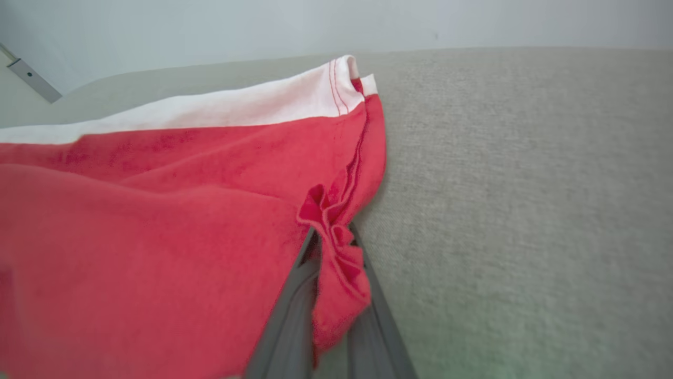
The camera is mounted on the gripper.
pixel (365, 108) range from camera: 14.3 cm
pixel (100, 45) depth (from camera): 71.1 cm
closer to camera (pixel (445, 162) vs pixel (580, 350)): pixel (580, 350)
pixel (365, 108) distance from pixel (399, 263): 9.1 cm
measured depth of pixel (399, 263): 9.7 cm
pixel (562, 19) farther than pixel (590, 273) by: 25.0 cm
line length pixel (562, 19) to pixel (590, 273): 45.0 cm
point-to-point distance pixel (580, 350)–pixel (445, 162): 8.4 cm
